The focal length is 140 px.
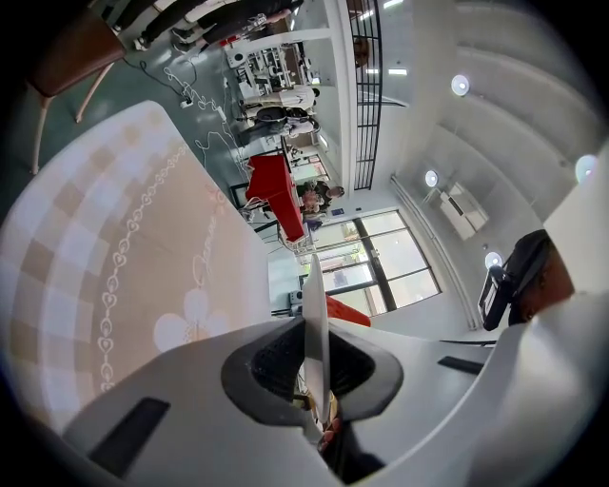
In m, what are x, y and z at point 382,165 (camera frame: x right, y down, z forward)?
(2.874, -3.022, 4.698)

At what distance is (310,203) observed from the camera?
1.639 meters

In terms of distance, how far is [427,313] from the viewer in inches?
120.76

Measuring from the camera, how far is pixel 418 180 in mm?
4778

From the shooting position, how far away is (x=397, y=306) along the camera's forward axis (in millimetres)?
3557

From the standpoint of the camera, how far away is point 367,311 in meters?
3.681

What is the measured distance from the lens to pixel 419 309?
3193 mm

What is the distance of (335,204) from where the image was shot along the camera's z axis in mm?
5326

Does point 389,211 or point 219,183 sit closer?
point 219,183

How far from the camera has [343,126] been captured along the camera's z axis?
10.981 feet

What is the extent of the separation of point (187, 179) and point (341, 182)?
18.303 ft

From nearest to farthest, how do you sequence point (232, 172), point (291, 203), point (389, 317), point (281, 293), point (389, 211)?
1. point (291, 203)
2. point (232, 172)
3. point (281, 293)
4. point (389, 317)
5. point (389, 211)

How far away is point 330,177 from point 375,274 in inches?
184.61

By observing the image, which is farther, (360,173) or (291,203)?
(360,173)

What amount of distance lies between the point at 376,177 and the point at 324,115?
10.140 ft

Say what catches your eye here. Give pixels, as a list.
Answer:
- watermelon [347, 311]

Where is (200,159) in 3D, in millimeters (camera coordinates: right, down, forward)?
(-1005, -808, 1063)

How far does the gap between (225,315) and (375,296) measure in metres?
4.397
